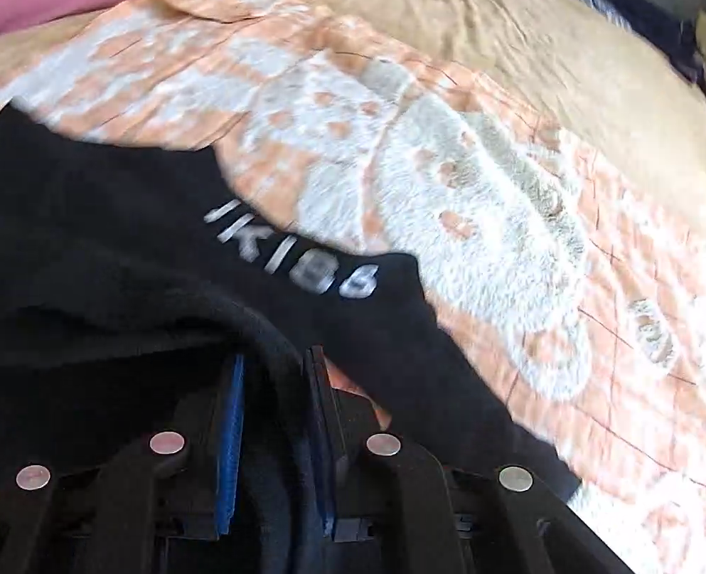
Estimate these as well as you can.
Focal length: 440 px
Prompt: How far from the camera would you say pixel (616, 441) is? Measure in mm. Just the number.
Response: 231

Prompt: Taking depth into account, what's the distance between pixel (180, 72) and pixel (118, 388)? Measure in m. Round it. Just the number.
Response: 0.29

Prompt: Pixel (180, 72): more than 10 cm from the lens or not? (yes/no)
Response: yes

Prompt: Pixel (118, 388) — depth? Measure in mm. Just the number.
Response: 131

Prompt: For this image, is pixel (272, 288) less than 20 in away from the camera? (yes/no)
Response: yes

